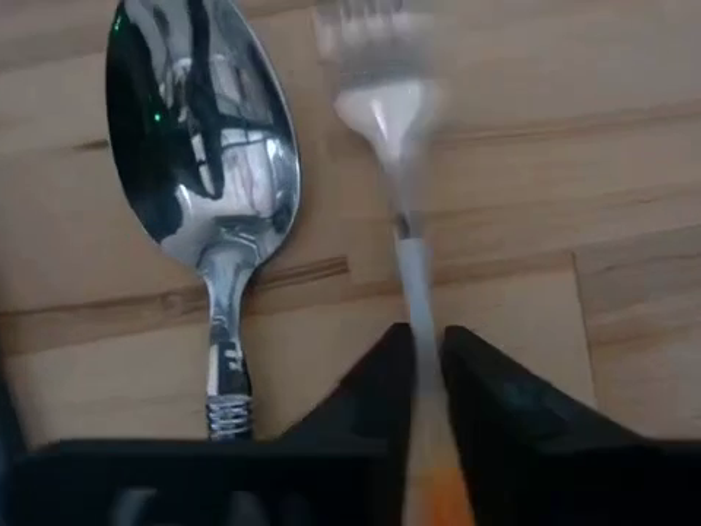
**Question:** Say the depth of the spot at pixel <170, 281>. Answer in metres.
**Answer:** 0.10 metres

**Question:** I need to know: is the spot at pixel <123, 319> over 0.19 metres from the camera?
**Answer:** No

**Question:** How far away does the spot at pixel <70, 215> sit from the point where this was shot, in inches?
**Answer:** 4 inches

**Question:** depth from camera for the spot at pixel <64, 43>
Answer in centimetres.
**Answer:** 10 centimetres

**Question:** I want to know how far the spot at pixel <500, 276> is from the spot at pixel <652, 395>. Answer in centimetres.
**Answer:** 4 centimetres

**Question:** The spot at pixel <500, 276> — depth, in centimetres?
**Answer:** 9 centimetres

